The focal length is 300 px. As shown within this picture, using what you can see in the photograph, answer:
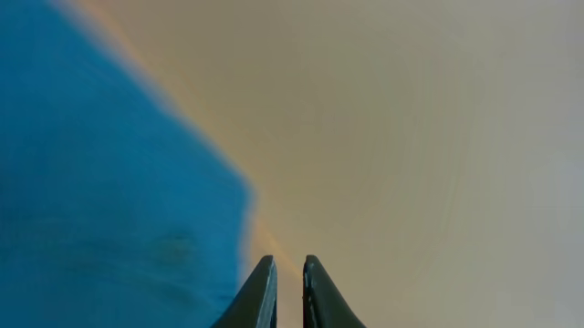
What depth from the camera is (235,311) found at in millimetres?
61

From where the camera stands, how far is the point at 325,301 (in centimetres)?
6.4
